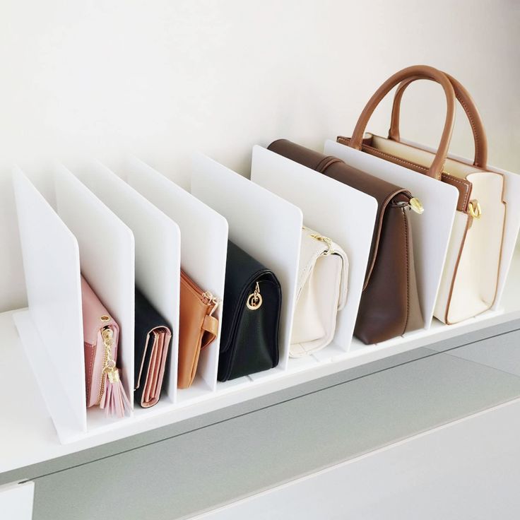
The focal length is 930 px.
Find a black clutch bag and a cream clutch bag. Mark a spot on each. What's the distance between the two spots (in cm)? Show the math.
Black clutch bag: pixel (249, 316), depth ≈ 101.6 cm
Cream clutch bag: pixel (317, 293), depth ≈ 109.4 cm
Difference in the image plane ≈ 8.3 cm
Depth difference = 109.4 - 101.6 = 7.8 cm
Total distance = √(difference in the image plane² + depth difference²) = √(8.3² + 7.8²) = 11.4 cm
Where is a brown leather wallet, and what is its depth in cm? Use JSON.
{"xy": [194, 328], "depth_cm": 99.4}
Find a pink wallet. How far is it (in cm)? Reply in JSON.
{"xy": [101, 355], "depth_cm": 97.0}
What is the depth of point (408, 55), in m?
1.379
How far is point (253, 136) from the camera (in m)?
1.282
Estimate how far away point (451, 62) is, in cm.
143.5
